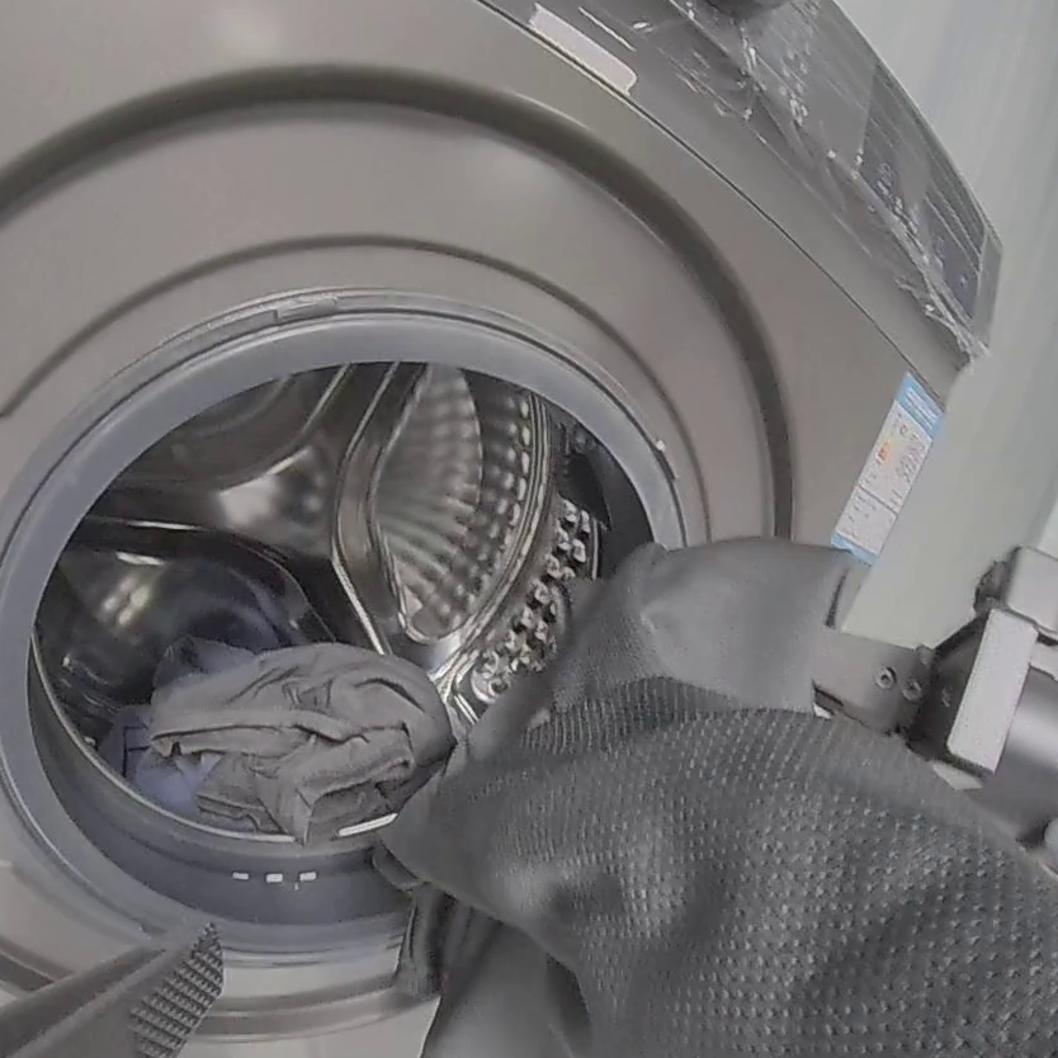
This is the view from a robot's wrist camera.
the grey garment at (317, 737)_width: 16.1 centimeters.
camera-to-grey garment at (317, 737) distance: 40.5 centimeters.
